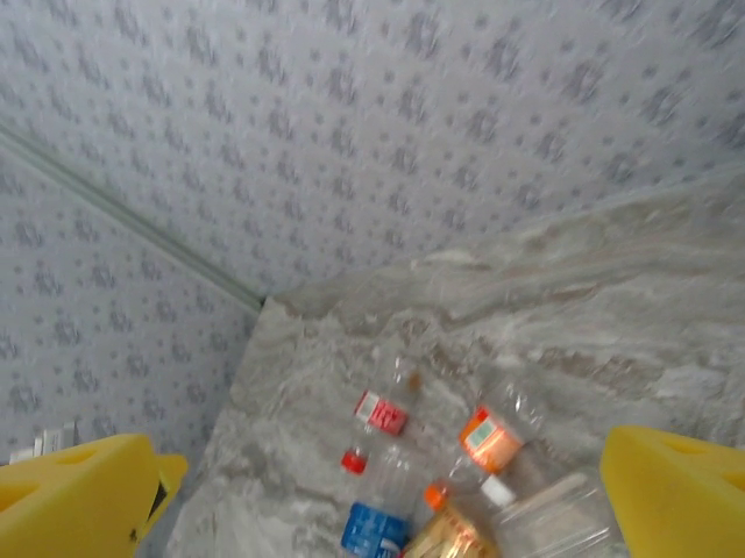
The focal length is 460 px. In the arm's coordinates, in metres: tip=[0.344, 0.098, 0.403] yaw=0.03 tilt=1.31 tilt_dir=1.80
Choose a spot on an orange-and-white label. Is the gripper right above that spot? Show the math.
Orange-and-white label: pixel (490, 442)
Where the gripper would land: below the image
Gap right in the image ≈ -0.110 m
Gap up in the image ≈ 0.161 m
Image right, in the arm's axes = (cos(yaw), sin(yaw)) = (cos(0.03), sin(0.03)) = (1.000, 0.030)
Image up, in the arm's axes = (-sin(yaw), cos(yaw)) = (-0.030, 1.000)
Move = gap right * image right + gap up * image up = -0.110 * (1.000, 0.030) + 0.161 * (-0.030, 1.000) = (-0.115, 0.158) m
Target = tip + move = (0.344, 0.098) + (-0.115, 0.158) = (0.229, 0.256) m
Distance to move = sqrt((-0.115)^2 + 0.158^2) = 0.195 m
Lined up (within 0.02 m)? 0.195 >= 0.02, so no
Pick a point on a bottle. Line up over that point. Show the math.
Bottle: pixel (378, 523)
Where the gripper would land: below the image
Gap right in the image ≈ -0.249 m
Gap up in the image ≈ 0.118 m
Image right, in the arm's axes = (cos(yaw), sin(yaw)) = (cos(0.03), sin(0.03)) = (1.000, 0.030)
Image up, in the arm's axes = (-sin(yaw), cos(yaw)) = (-0.030, 1.000)
Move = gap right * image right + gap up * image up = -0.249 * (1.000, 0.030) + 0.118 * (-0.030, 1.000) = (-0.253, 0.111) m
Target = tip + move = (0.344, 0.098) + (-0.253, 0.111) = (0.091, 0.209) m
Distance to move = sqrt((-0.253)^2 + 0.111^2) = 0.276 m
Lined up before the move (within 0.02 m)? 0.276 >= 0.02, so no
